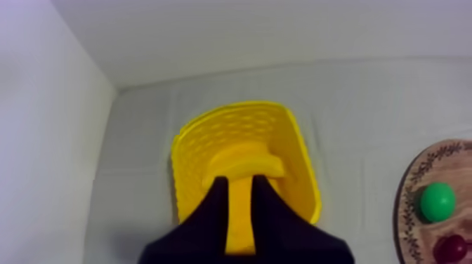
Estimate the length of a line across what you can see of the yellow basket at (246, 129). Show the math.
Real size ≈ 19.1 cm
Opposite edges: (176, 198), (308, 157)
Size in the image = √((308 - 176)² + (198 - 157)²) = 138 px
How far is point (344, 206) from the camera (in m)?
0.43
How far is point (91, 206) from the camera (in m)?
0.50
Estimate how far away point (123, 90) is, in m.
0.64
